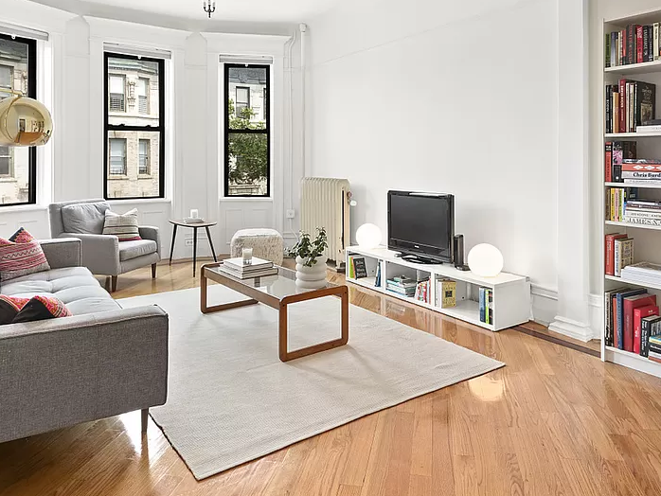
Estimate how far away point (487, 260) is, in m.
4.379
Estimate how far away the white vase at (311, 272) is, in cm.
390.8
